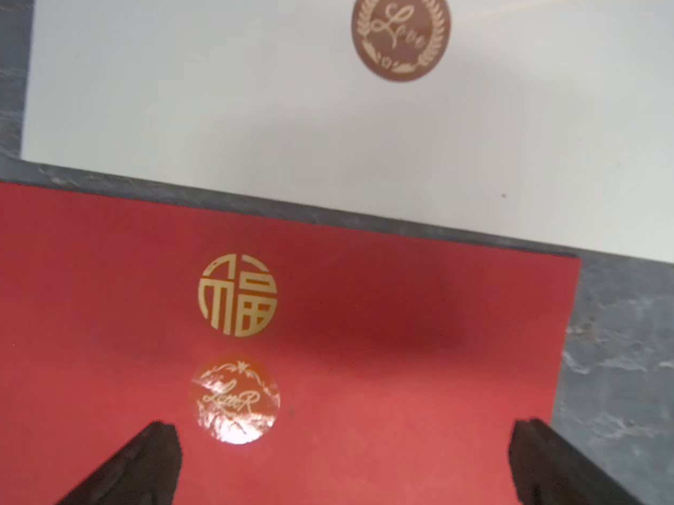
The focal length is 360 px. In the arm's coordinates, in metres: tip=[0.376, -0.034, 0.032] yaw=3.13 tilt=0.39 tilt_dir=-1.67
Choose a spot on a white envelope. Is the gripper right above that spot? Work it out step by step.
White envelope: pixel (389, 130)
Where the gripper would land: (340, 388)
Gap right in the picture ≈ 0.015 m
Gap up in the picture ≈ 0.078 m
Picture right, in the arm's axes = (cos(yaw), sin(yaw)) = (cos(3.13), sin(3.13)) = (-1.000, 0.012)
Picture up, in the arm's axes = (-sin(yaw), cos(yaw)) = (-0.012, -1.000)
Move = gap right × picture right + gap up × picture up = 0.015 × (-1.000, 0.012) + 0.078 × (-0.012, -1.000) = (-0.016, -0.078) m
Target = tip + move = (0.376, -0.034) + (-0.016, -0.078) = (0.360, -0.112) m
Distance to move = √((-0.016)² + (-0.078)²) = 0.080 m
Lined up (within 0.02 m)? 0.080 ≥ 0.02, so no
